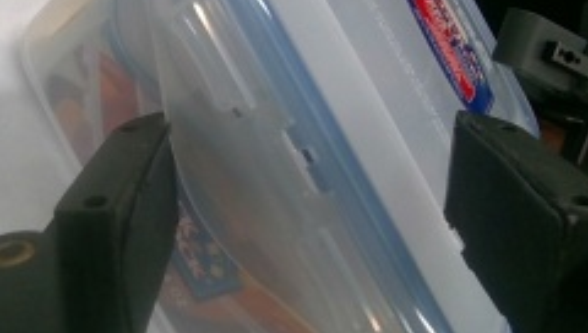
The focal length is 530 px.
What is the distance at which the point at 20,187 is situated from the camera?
0.117m

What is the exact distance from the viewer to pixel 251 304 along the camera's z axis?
4.45 inches

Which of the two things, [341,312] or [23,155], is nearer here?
[341,312]

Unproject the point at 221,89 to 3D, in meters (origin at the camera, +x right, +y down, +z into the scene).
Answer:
(-0.012, -0.013, 0.087)

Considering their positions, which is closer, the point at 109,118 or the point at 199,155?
the point at 199,155

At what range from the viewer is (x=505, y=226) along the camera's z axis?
0.080m

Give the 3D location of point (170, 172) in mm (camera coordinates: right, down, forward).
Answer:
(-20, 1, 86)

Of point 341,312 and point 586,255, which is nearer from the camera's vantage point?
point 586,255

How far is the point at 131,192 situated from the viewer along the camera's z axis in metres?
0.068

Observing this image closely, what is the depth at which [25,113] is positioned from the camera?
12.3 centimetres

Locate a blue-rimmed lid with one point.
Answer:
(317,47)

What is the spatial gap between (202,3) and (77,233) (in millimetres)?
41

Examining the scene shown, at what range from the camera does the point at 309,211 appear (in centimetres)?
9.0

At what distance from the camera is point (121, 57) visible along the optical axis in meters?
0.106

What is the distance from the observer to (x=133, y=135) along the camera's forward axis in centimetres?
8.4

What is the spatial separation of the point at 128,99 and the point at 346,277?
0.186 feet

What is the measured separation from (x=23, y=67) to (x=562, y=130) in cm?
26.1
